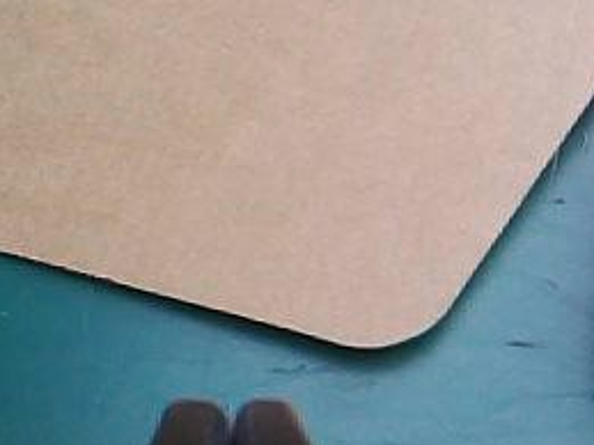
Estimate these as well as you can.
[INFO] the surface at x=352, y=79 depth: 0.26 meters
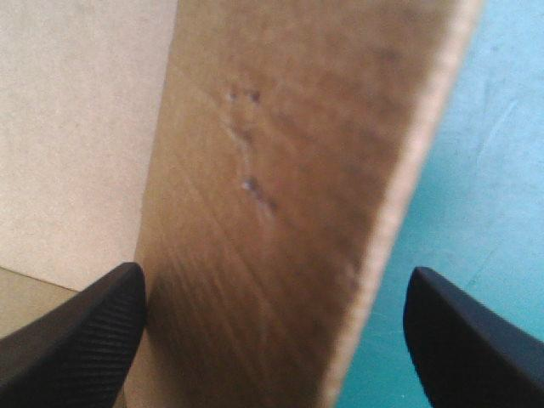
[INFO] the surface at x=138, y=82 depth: 0.16 meters
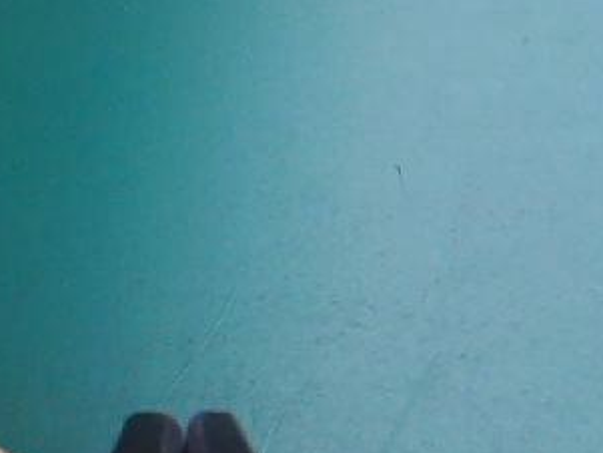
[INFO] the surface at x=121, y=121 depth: 0.47 meters
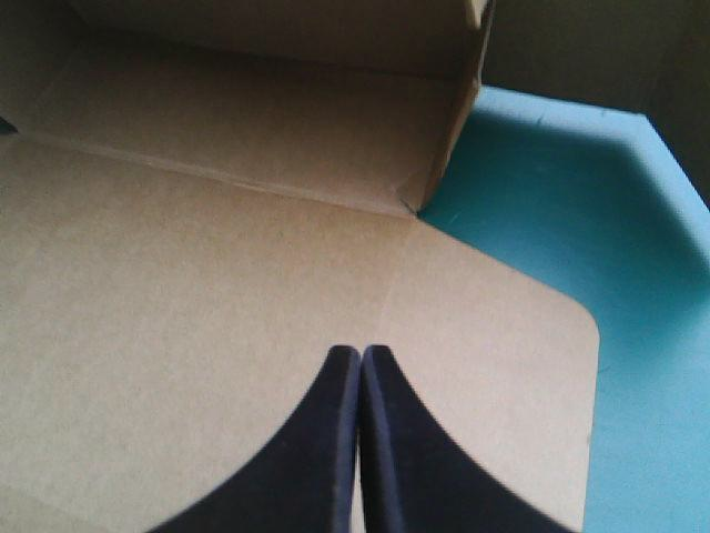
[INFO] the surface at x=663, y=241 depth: 0.28 meters
